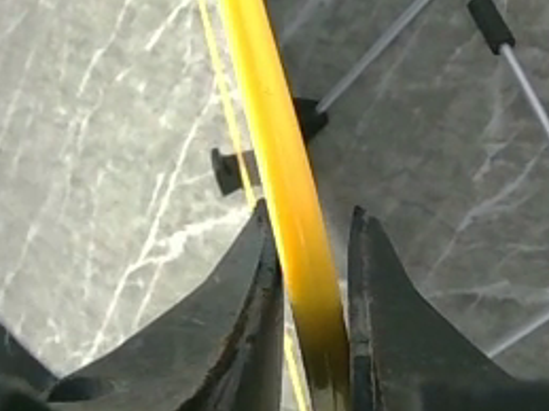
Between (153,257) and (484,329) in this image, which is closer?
(484,329)

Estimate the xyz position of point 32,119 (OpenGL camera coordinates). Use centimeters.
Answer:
(-19.8, 7.2, -70.2)

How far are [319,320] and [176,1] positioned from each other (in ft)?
1.452

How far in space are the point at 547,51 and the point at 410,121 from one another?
0.255ft

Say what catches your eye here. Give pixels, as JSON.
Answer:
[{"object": "thin wire stand", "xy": [492, 26]}]

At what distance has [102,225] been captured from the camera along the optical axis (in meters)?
0.610

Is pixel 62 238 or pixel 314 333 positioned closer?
pixel 314 333

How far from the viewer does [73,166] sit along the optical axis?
0.646 metres

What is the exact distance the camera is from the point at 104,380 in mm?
79

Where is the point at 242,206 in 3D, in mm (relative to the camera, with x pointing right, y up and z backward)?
(-17, 0, -478)

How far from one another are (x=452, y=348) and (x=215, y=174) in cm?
40.2

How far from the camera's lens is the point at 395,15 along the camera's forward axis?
379mm

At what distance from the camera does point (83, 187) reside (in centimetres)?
63.3

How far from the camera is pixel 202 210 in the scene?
1.672 ft

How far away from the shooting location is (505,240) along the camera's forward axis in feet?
1.109

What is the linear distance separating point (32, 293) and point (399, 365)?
2.171 ft

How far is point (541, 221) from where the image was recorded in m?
0.323

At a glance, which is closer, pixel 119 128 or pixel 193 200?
pixel 193 200
